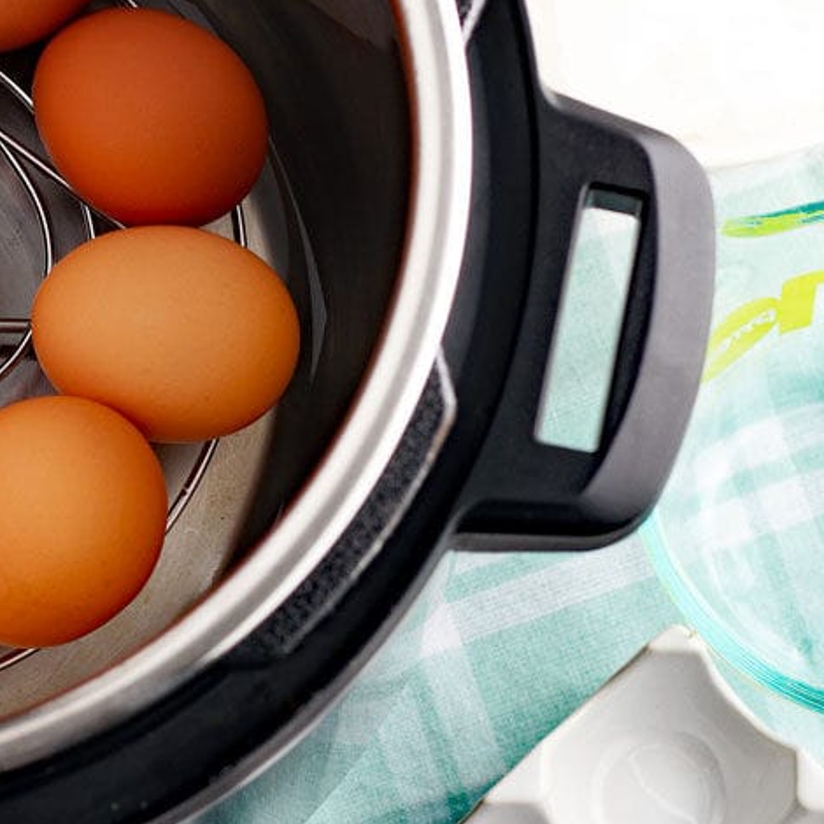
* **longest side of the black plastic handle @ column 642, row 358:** 3 inches
